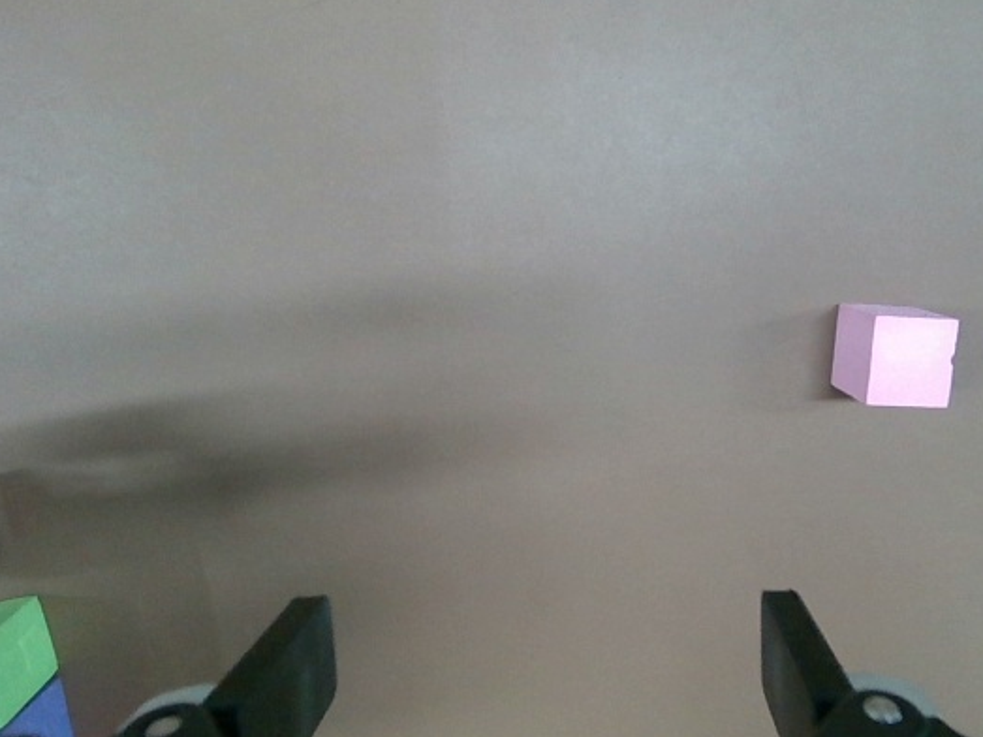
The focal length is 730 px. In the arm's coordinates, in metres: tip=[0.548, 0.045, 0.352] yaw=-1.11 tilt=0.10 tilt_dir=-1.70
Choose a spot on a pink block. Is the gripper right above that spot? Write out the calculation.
Pink block: pixel (891, 361)
Going straight down, the gripper lands at: (534, 335)
Offset right in the image ≈ 0.239 m
Offset up in the image ≈ -0.015 m
Image right, in the arm's axes = (cos(yaw), sin(yaw)) = (cos(-1.11), sin(-1.11)) = (0.445, -0.896)
Image up, in the arm's axes = (-sin(yaw), cos(yaw)) = (0.896, 0.445)
Move = offset right · image right + offset up · image up = 0.239 · (0.445, -0.896) + (-0.015) · (0.896, 0.445) = (0.093, -0.221) m
Goal = tip + move = (0.548, 0.045) + (0.093, -0.221) = (0.641, -0.176) m
Length of the move = √(0.093² + (-0.221)²) = 0.240 m
Lined up (within 0.02 m)? 0.240 ≥ 0.02, so no
